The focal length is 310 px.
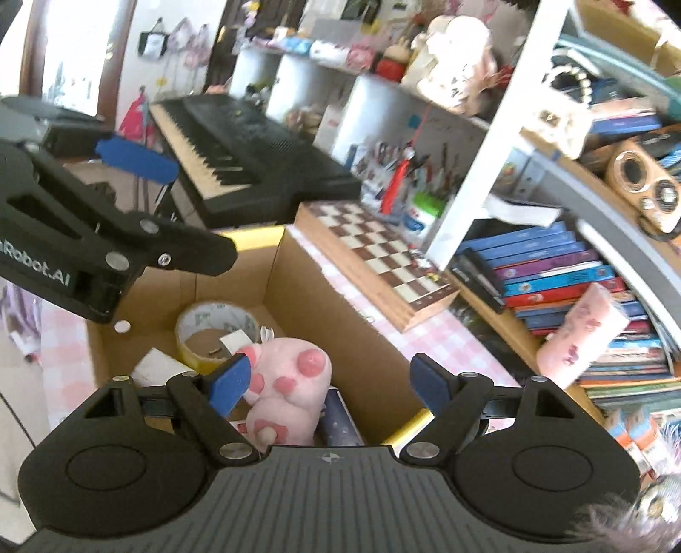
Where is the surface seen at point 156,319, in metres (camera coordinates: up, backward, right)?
(-0.038, -0.295, -0.178)

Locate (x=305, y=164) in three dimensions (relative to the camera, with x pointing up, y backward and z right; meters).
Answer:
(0.267, -0.683, -0.051)

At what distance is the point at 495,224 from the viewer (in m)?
0.520

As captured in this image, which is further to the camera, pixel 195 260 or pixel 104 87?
pixel 104 87

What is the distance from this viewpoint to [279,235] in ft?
1.073

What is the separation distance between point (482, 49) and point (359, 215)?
390 millimetres

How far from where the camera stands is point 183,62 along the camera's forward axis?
1723 millimetres

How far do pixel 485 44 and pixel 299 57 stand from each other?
643 millimetres

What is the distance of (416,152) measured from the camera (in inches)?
31.50

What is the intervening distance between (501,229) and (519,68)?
0.956ft

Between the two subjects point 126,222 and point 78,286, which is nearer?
point 78,286

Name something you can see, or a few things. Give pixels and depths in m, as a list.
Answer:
- tape roll (216, 323): 0.330 m
- pink plush toy (289, 383): 0.235 m

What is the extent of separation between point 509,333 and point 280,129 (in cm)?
76.6

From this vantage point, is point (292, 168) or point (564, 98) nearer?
point (564, 98)

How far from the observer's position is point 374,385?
10.26 inches

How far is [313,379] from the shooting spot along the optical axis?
238mm

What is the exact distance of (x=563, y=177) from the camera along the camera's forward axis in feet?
1.375

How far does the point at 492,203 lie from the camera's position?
1.510 feet
